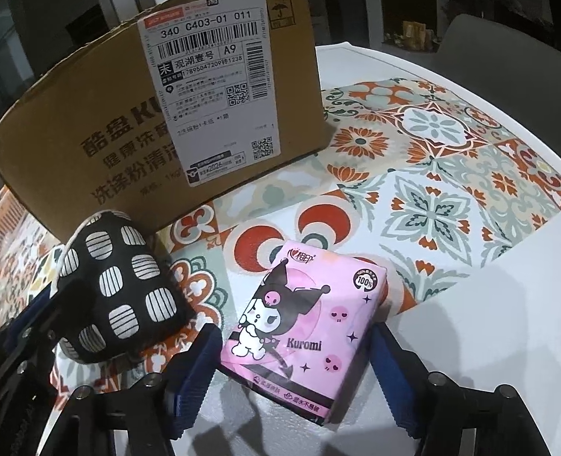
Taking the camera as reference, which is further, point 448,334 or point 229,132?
point 229,132

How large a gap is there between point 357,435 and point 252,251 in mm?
120

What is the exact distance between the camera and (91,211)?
15.1 centimetres

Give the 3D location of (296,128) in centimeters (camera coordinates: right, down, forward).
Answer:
(1.1, -7.5, 19.0)

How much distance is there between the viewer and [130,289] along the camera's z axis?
0.124 m

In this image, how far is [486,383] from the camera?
0.082m

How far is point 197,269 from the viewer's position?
16.3 cm

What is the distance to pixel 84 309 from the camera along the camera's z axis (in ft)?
0.366

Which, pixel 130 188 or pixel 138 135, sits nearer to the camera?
pixel 138 135

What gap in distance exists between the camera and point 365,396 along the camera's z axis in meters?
0.097

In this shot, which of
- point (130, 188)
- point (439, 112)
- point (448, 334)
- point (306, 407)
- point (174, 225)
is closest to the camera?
point (306, 407)

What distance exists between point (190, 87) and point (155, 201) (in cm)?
8.4

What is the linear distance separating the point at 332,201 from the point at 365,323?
9.9cm

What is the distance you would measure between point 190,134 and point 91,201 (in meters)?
0.082

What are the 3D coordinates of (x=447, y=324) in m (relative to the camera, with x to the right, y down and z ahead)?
(0.085, 0.047, 0.109)

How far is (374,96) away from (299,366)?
0.994ft

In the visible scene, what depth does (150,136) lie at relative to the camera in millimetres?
143

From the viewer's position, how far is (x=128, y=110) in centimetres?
12.5

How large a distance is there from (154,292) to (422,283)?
0.475 ft

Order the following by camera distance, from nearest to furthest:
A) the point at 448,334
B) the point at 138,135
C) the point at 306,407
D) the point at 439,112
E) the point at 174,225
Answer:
the point at 306,407, the point at 448,334, the point at 138,135, the point at 174,225, the point at 439,112

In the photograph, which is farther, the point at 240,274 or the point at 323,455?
the point at 240,274

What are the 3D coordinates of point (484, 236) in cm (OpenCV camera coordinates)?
(13.2, 0.2, 13.4)

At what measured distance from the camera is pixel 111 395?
0.195 feet
